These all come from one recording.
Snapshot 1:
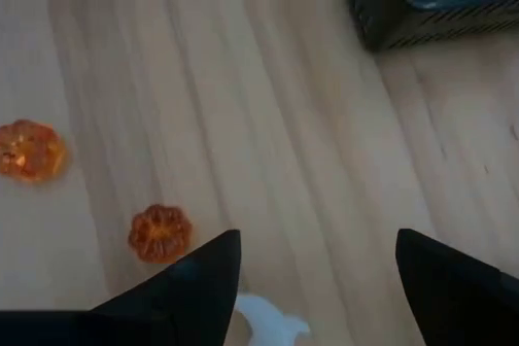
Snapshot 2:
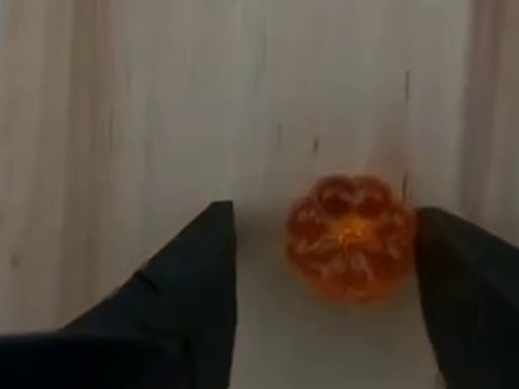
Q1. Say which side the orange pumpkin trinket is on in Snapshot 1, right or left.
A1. Left

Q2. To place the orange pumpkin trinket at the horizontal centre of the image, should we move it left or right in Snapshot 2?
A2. Left

